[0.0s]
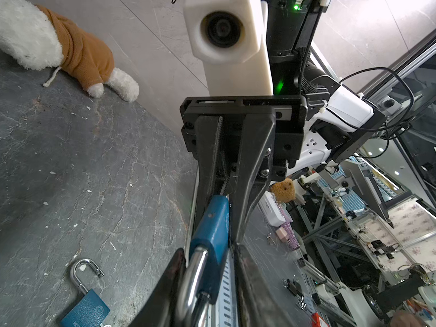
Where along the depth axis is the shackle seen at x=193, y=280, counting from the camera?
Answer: 6.9 centimeters
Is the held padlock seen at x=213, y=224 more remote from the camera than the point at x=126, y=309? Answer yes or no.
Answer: No
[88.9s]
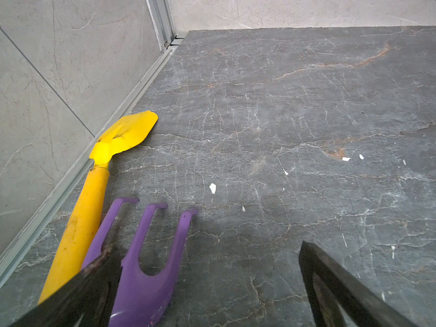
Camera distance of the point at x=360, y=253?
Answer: 13.8 centimeters
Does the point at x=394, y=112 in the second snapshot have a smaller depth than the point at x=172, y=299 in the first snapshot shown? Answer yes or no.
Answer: No
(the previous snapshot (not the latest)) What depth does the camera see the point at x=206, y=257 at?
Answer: 7.8 centimeters
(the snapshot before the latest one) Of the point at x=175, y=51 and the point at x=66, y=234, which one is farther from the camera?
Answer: The point at x=175, y=51
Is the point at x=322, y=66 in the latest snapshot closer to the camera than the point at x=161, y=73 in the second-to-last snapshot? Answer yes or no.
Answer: Yes
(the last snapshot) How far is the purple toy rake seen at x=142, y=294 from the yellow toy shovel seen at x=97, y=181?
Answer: 9.5 centimeters
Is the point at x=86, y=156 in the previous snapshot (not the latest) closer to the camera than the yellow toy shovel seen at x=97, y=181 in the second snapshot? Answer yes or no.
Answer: No
